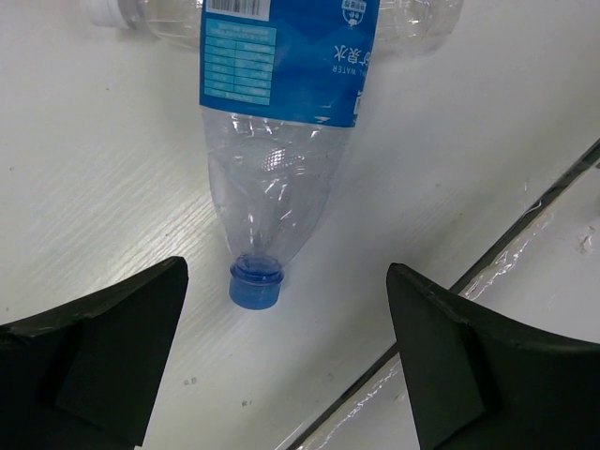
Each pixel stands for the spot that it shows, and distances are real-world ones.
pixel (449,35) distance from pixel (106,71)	23.0 centimetres
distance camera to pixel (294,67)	16.5 centimetres
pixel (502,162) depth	26.1 centimetres
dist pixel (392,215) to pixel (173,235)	14.7 centimetres
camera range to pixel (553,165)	26.5 centimetres
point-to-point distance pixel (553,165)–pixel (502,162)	4.0 centimetres
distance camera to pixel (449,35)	25.3 centimetres
